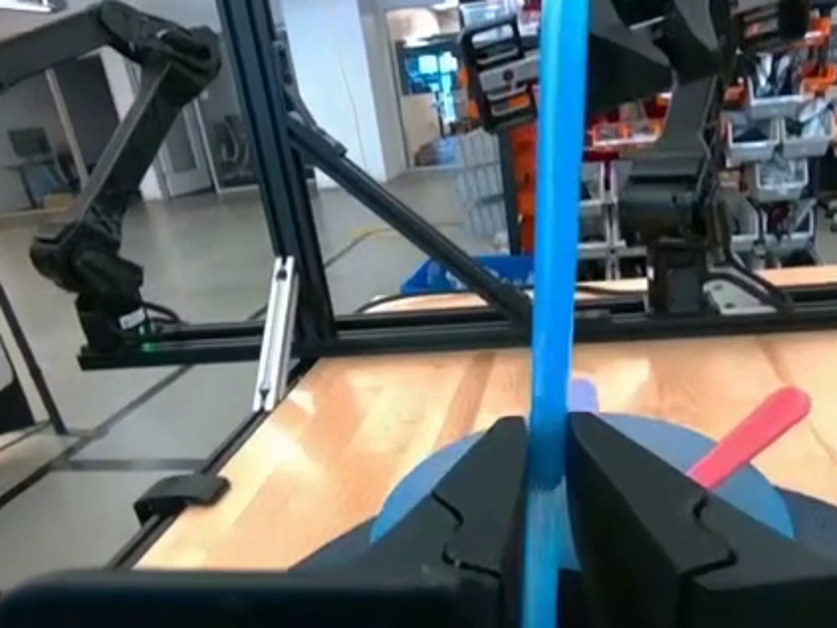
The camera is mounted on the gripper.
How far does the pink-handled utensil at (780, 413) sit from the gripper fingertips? 22.2 cm
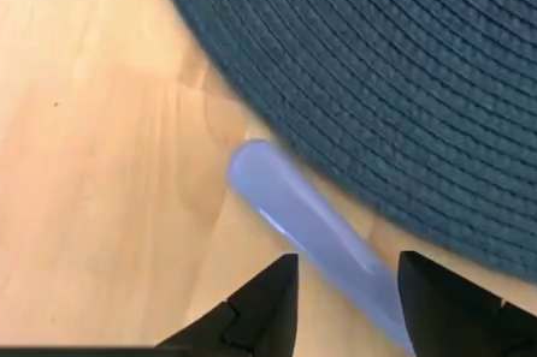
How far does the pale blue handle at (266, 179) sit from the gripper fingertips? 3.5 cm
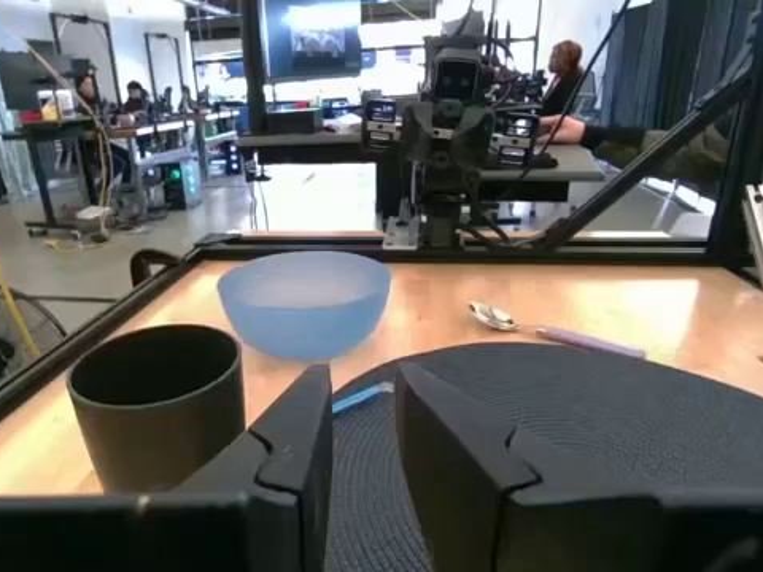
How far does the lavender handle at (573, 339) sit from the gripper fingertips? 44.6 cm
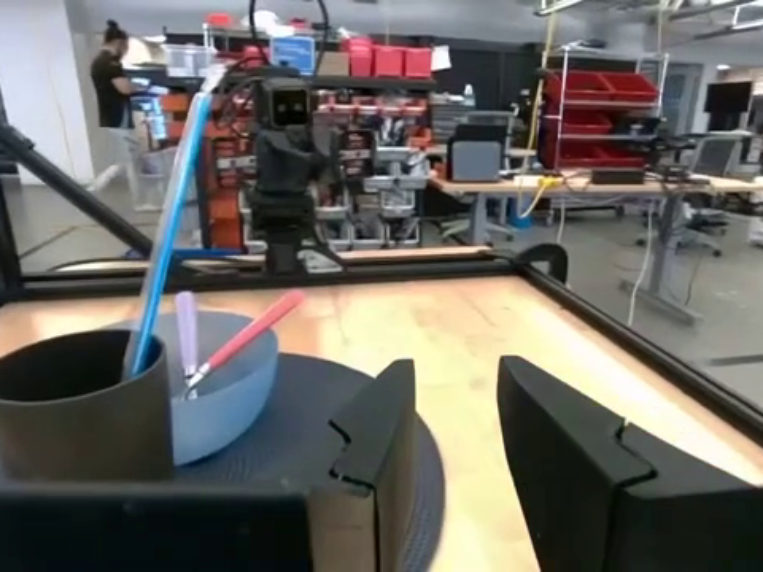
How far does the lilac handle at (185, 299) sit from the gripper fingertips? 41.0 cm
